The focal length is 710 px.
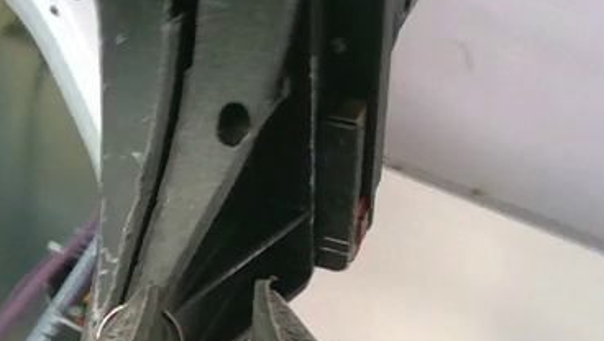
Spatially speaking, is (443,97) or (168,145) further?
(443,97)

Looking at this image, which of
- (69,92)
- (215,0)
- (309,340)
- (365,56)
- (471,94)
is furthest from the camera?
(471,94)

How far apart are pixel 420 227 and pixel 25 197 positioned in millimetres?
381

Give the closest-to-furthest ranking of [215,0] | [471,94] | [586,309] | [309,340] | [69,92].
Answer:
[309,340], [215,0], [69,92], [586,309], [471,94]

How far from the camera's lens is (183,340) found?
6.32 inches

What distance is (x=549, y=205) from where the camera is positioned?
2.618ft

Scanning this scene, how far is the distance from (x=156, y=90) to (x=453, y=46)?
0.582 m

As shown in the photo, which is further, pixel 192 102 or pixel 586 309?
pixel 586 309

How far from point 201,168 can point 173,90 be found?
0.73 inches

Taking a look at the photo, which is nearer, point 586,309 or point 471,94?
point 586,309

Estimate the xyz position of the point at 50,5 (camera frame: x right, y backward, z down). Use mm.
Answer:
(-164, -451, -107)

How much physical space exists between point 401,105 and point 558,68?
15.9 cm

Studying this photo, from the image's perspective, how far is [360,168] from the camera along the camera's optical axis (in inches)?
7.27

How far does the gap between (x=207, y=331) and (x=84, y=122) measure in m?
0.336

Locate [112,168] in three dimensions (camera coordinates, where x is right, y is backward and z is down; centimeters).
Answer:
(-4.4, -15.9, -0.1)

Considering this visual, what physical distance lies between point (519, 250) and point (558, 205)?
0.107 meters

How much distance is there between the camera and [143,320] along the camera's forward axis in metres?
0.117

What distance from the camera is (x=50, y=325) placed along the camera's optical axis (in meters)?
0.561

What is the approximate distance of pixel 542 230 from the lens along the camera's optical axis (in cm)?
74.0

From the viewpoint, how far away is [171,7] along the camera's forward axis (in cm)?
15.3

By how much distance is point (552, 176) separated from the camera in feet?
2.521

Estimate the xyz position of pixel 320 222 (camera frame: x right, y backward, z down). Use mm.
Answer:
(4, -191, 14)

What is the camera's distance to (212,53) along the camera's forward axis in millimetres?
152
